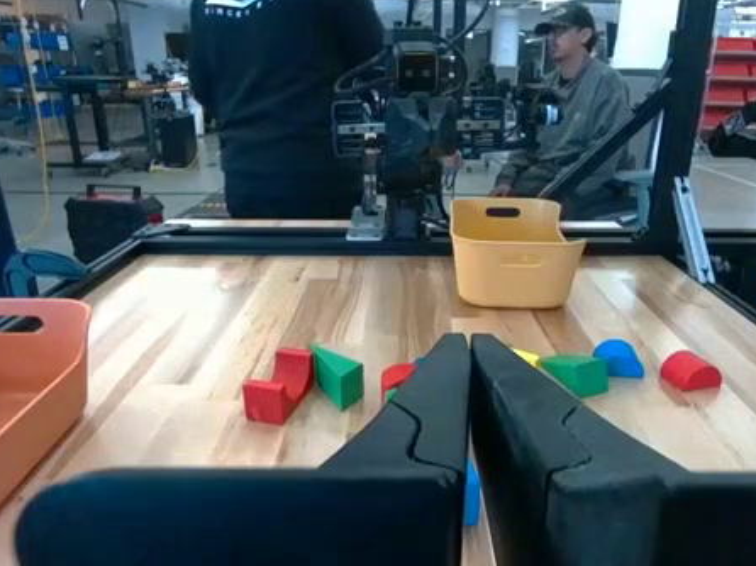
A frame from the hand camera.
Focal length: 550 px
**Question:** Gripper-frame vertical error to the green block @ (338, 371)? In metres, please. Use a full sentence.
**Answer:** The up/down offset of the green block @ (338, 371) from the tool axis, in the gripper's own frame, is 0.160 m down.

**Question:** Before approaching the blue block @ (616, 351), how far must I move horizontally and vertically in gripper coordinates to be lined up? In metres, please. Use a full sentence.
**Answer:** The alignment correction needed for the blue block @ (616, 351) in the gripper's own frame is 0.154 m right and 0.173 m down.

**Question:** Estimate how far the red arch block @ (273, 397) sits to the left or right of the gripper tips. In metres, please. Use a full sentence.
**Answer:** Laterally, the red arch block @ (273, 397) lies away from the gripper tips by 0.116 m left.

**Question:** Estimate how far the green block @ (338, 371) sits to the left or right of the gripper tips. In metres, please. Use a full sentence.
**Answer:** Laterally, the green block @ (338, 371) lies away from the gripper tips by 0.074 m left.

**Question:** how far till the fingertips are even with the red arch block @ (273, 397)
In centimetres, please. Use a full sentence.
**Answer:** The along-axis distance from the fingertips to the red arch block @ (273, 397) works out to 23.7 cm.

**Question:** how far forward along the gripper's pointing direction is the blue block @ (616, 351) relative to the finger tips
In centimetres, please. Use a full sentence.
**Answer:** The blue block @ (616, 351) lies ahead of the gripper tips, along the gripper axis, by 32.0 cm.

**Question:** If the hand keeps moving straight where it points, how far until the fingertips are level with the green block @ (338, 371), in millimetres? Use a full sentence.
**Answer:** Only counting the approach direction, the green block @ (338, 371) is forward of the fingertip plane by 264 mm.

